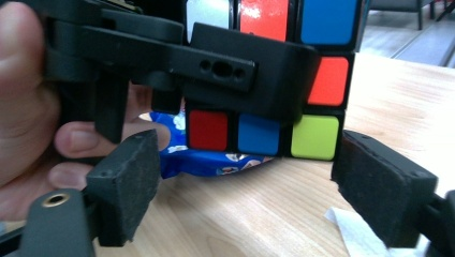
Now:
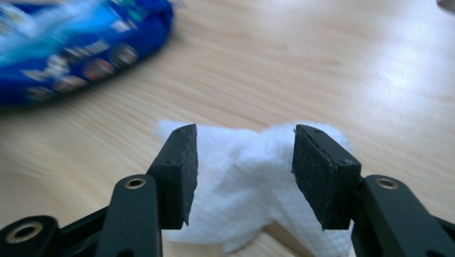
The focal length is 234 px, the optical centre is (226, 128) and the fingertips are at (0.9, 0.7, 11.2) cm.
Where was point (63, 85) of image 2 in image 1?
[248, 165]
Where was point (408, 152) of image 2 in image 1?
out of view
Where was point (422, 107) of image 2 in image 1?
out of view
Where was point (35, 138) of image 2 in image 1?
[223, 207]
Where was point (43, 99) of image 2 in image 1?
[225, 173]
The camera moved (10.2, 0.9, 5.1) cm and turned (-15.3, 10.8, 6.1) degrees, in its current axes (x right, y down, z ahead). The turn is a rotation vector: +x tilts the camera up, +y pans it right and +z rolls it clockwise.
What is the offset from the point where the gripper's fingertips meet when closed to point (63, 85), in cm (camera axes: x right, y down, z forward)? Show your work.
Match in image 1: (248, 165)
Lens distortion: small
With the camera's turn undone = (248, 165) rotated by (15.3, -10.8, -6.1) degrees = (204, 102)
Parallax in x = 204 - 63 = 141 px
Pixels from centre = 204 - 226 = -22 px
Depth = (focal length * move right - pixels from centre * move ahead) / parallax = (234 * 10.2 - (-22) * 5.1) / 141 = (2386.8 - (-112.2)) / 141 = 2499 / 141 = 17.7 cm
Right of the camera ≈ -12.5 cm
Down from the camera ≈ -3.3 cm
From the fingertips = (right, down, depth) - fingertips = (-12.5, -3.3, 17.7) - (0.9, 0.7, 11.2) = (-13.4, -4.0, 6.5) cm
Between the fingers? no
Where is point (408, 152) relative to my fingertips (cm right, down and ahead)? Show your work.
Match in image 1: out of view, so can't triangulate
Depth by eye ≈ 14.9 cm
Right of the camera = (x - centre x) * depth / focal length = (408 - 226) * 14.9 / 234 = 11.6 cm
Down from the camera = (y - centre y) * depth / focal length = (152 - 128) * 14.9 / 234 = 1.5 cm
From the fingertips = (right, down, depth) - fingertips = (11.6, 1.5, 14.9) - (0.9, 0.7, 11.2) = (10.7, 0.8, 3.7) cm
Between the fingers? no
